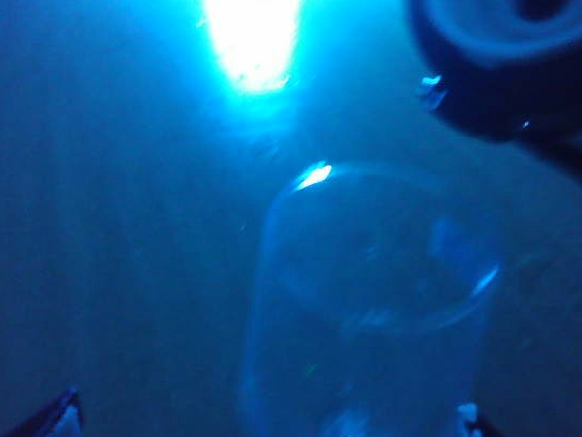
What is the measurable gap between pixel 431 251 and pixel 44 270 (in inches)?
12.23

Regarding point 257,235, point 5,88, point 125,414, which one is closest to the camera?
point 125,414

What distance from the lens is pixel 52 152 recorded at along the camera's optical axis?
49.5cm

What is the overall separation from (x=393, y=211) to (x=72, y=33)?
1.684 ft

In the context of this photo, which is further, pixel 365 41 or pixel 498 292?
pixel 365 41

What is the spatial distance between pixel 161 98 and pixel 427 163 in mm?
308

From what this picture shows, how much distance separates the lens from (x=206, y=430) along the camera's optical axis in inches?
11.91

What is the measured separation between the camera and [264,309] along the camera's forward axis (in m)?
0.36

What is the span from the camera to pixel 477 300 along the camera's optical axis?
1.224 ft

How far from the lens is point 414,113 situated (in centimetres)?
56.2

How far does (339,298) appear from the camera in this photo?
372 millimetres

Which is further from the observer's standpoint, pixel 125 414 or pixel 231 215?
pixel 231 215

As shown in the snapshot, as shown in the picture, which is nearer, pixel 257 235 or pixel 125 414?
pixel 125 414

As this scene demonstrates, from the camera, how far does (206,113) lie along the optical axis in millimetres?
551

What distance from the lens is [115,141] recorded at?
1.674 feet

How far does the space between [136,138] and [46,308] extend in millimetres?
210

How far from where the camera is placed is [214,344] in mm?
344

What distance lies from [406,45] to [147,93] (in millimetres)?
361

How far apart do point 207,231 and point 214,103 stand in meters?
0.20

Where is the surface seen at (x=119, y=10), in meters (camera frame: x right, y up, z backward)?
(-0.251, 0.307, -0.738)

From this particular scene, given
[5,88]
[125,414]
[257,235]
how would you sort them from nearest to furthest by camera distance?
[125,414], [257,235], [5,88]

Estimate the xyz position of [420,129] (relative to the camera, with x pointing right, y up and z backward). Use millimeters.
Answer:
(144, 99, -539)

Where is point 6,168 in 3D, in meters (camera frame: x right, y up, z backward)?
(-0.266, 0.047, -0.475)
